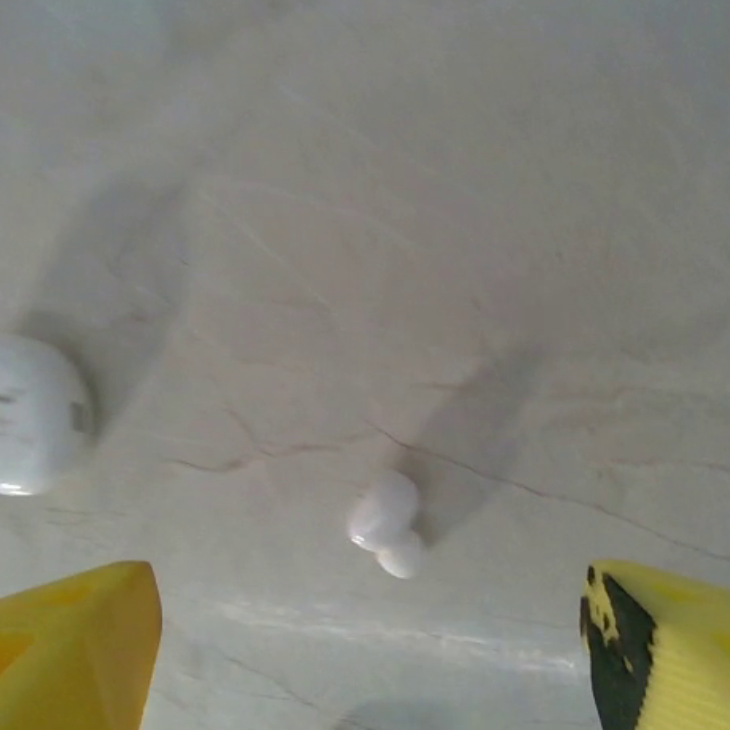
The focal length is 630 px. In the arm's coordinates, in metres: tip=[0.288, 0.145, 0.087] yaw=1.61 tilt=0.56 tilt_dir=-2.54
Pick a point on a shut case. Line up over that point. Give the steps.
Shut case: pixel (13, 414)
Where the gripper would land: (457, 494)
Error right in the picture: about -0.126 m
Error up in the picture: about 0.021 m
Picture right, in the arm's axes = (cos(yaw), sin(yaw)) = (cos(1.61), sin(1.61)) = (-0.039, 0.999)
Picture up, in the arm's axes = (-sin(yaw), cos(yaw)) = (-0.999, -0.039)
Move = error right * picture right + error up * picture up = -0.126 * (-0.039, 0.999) + 0.021 * (-0.999, -0.039) = (-0.016, -0.127) m
Target = tip + move = (0.288, 0.145) + (-0.016, -0.127) = (0.272, 0.018) m
Distance to move = sqrt((-0.016)^2 + (-0.127)^2) = 0.128 m
Already lined up (within 0.02 m)? 0.128 >= 0.02, so no
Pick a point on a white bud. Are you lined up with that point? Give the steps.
White bud: pixel (387, 528)
Where the gripper would land: (457, 494)
Error right in the picture: about -0.018 m
Error up in the picture: about -0.009 m
Picture right, in the arm's axes = (cos(yaw), sin(yaw)) = (cos(1.61), sin(1.61)) = (-0.039, 0.999)
Picture up, in the arm's axes = (-sin(yaw), cos(yaw)) = (-0.999, -0.039)
Move = error right * picture right + error up * picture up = -0.018 * (-0.039, 0.999) + (-0.009) * (-0.999, -0.039) = (0.010, -0.018) m
Target = tip + move = (0.288, 0.145) + (0.010, -0.018) = (0.298, 0.127) m
Distance to move = sqrt(0.010^2 + (-0.018)^2) = 0.021 m
Lined up (within 0.02 m)? 0.021 >= 0.02, so no
